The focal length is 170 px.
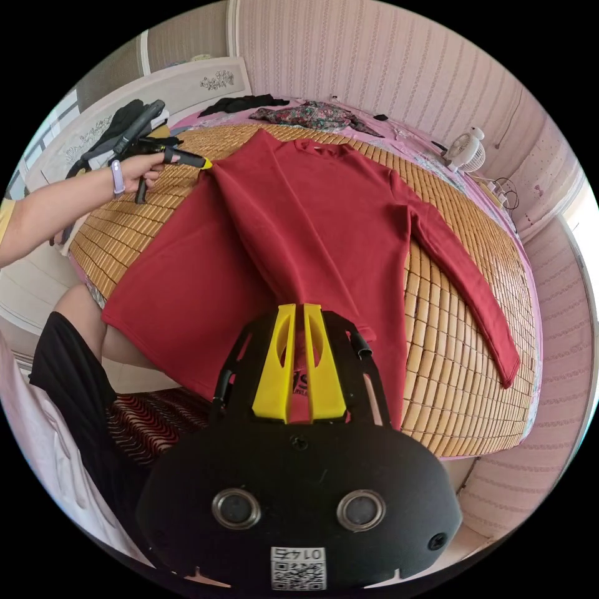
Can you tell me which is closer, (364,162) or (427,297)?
(427,297)

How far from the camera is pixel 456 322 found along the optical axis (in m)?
0.257

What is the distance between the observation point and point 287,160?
0.370m

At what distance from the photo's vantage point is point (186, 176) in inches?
14.57

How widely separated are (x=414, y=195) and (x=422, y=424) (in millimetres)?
524

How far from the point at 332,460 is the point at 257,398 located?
0.119ft

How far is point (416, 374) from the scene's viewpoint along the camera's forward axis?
22.7cm

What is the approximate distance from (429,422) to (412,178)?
68.3cm

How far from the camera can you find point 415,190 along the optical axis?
39.9 centimetres

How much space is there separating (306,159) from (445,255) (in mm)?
420

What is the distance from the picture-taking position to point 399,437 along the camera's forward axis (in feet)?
0.141

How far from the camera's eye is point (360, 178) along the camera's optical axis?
0.361 m

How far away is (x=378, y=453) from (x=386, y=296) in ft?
0.808

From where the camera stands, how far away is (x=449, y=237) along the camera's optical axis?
0.314m

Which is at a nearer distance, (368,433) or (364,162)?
(368,433)

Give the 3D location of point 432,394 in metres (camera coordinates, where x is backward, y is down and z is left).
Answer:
(-0.216, 0.144, -0.216)

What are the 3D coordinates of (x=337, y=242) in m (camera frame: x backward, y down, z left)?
(-0.280, -0.106, -0.063)

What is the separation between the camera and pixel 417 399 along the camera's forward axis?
214mm

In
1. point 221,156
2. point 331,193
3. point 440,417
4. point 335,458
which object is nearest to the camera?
point 335,458

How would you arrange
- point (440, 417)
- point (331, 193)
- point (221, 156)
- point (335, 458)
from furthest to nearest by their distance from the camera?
point (221, 156)
point (331, 193)
point (440, 417)
point (335, 458)

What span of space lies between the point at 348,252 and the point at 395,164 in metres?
0.522

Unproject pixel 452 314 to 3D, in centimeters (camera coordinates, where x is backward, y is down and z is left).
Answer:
(-26.1, 1.8, -29.2)

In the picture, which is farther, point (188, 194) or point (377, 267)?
point (188, 194)
